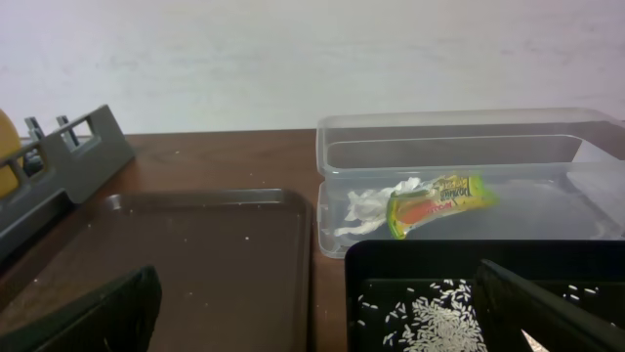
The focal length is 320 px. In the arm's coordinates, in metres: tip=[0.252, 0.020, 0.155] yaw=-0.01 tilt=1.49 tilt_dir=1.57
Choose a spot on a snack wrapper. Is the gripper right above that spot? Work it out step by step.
Snack wrapper: at (454, 195)
Where the gripper would land: below the picture
Error right in the picture ≈ 0.133 m
Error up in the picture ≈ 0.195 m
Picture right, in the arm's axes = (cos(yaw), sin(yaw)) = (cos(-0.01), sin(-0.01)) = (1.000, -0.010)
Picture up, in the arm's axes = (-sin(yaw), cos(yaw)) = (0.010, 1.000)
Move = error right × picture right + error up × picture up = 0.133 × (1.000, -0.010) + 0.195 × (0.010, 1.000) = (0.135, 0.194) m
Target = tip + move = (0.252, 0.020) + (0.135, 0.194) = (0.387, 0.214) m
Distance to move = √(0.135² + 0.194²) = 0.236 m
Lined up (within 0.02 m)? 0.236 ≥ 0.02, so no
